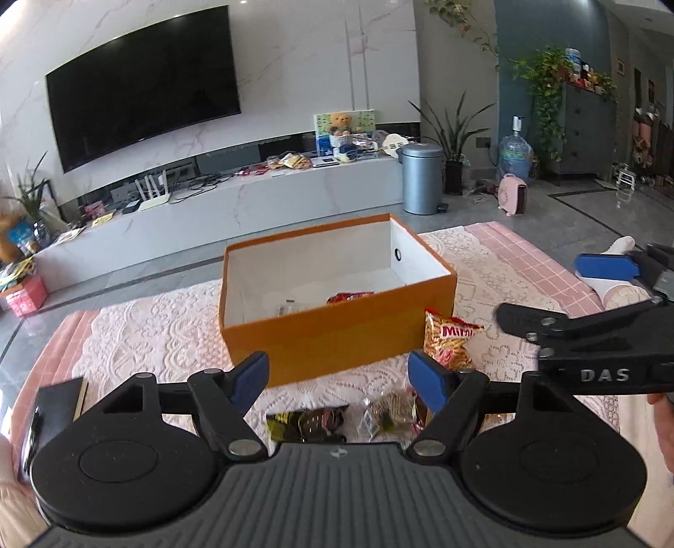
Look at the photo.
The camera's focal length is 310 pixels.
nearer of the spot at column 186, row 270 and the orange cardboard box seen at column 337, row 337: orange cardboard box seen at column 337, row 337
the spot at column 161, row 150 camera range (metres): 1.54
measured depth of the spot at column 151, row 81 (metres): 1.23
